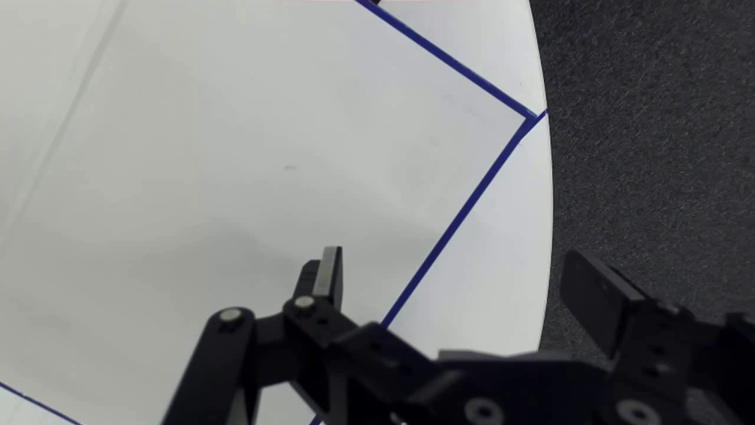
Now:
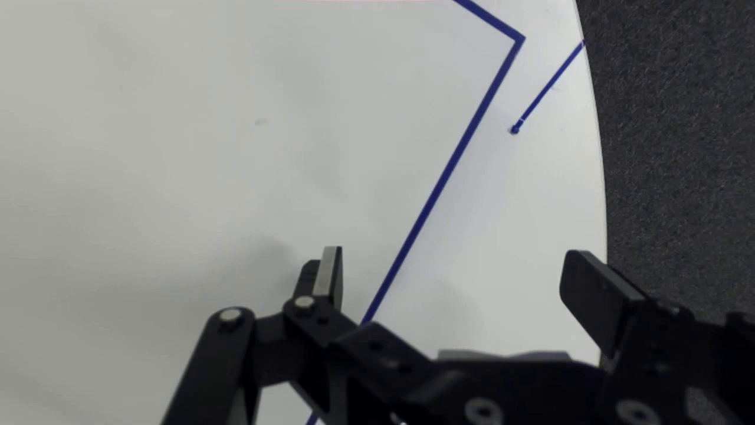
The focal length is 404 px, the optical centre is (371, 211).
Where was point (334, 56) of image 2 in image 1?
[350, 106]
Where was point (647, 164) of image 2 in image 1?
[617, 181]
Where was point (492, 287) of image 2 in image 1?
[456, 294]
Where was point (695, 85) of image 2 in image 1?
[668, 112]
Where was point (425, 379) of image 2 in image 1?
on the gripper
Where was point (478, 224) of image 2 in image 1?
[450, 243]
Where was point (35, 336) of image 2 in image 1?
[88, 303]
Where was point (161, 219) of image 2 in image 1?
[199, 220]
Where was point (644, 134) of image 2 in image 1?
[618, 154]
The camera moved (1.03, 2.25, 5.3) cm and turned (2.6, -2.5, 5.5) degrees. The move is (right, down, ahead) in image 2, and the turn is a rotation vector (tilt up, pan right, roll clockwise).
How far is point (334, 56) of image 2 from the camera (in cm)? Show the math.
Same point in image 1: (350, 106)
Lens distortion: small
Corrected for the turn = (350, 106) rotated by (-2.6, 2.5, -5.5) degrees = (359, 127)
Disparity in y = 127 - 56 = 71 px
Pixels from centre = 127 - 211 = -84 px
Depth = (focal length * move down - pixels from centre * move ahead) / disparity = (404 * 2.25 - (-84) * 5.3) / 71 = (909 - (-445.2)) / 71 = 1354.2 / 71 = 19.1 cm
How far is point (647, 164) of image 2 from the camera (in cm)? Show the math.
Same point in image 1: (617, 181)
Lens distortion: small
Corrected for the turn = (617, 181) rotated by (-2.6, 2.5, -5.5) degrees = (638, 174)
Disparity in y = 174 - 164 = 10 px
Pixels from centre = 174 - 211 = -37 px
Depth = (focal length * move down - pixels from centre * move ahead) / disparity = (404 * 2.25 - (-37) * 5.3) / 10 = (909 - (-196.1)) / 10 = 1105.1 / 10 = 110.5 cm
